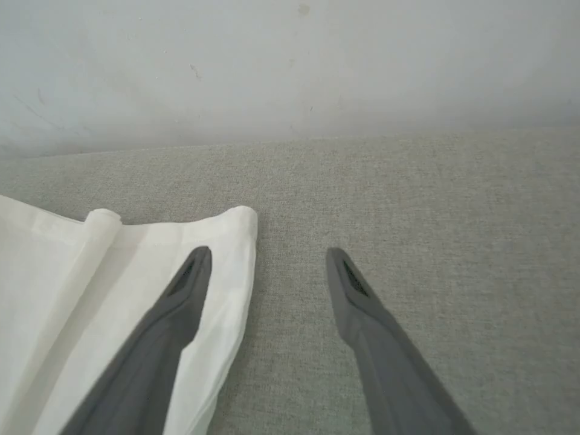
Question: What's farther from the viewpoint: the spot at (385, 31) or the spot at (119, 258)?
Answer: The spot at (385, 31)

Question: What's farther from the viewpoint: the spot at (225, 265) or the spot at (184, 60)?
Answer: The spot at (184, 60)

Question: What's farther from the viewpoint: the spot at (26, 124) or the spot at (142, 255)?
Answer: The spot at (26, 124)

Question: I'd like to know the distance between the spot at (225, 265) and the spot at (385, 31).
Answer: Around 0.251 m

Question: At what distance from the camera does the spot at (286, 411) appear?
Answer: Around 0.154 m

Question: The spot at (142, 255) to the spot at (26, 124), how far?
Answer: Around 0.373 m

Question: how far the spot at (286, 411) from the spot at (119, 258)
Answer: Around 0.158 m

